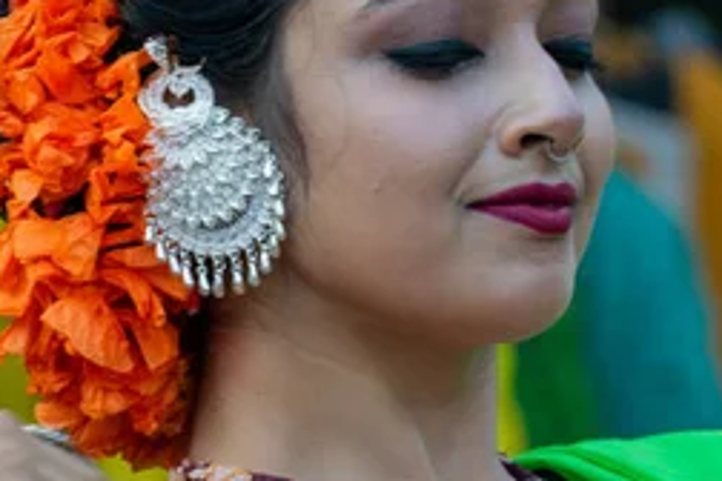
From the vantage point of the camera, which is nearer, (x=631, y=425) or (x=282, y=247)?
(x=282, y=247)

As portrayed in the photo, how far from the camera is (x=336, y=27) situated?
171 inches

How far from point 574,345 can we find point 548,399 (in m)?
0.16

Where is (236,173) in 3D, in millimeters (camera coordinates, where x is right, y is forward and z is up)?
(-97, 4362, 52)

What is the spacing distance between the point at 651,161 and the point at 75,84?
16.2 feet

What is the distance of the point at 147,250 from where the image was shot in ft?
14.5

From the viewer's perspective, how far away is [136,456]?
181 inches

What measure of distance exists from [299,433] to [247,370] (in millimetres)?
79

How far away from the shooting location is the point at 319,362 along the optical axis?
14.5ft

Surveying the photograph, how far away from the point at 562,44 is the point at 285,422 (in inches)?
15.1

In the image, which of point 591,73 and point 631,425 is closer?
point 591,73

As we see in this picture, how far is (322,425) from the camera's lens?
4.42 meters

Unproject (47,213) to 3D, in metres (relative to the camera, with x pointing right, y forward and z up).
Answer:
(-0.25, 4.44, 0.02)

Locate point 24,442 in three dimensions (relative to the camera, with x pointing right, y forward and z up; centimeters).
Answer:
(-23, 385, -14)

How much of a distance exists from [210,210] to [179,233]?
0.03 metres

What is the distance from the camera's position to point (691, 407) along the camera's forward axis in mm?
7899

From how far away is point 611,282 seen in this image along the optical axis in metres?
7.89

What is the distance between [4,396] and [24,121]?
9.50ft

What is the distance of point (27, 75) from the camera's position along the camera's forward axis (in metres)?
4.44

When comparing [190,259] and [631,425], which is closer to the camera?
[190,259]

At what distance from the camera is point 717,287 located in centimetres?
956
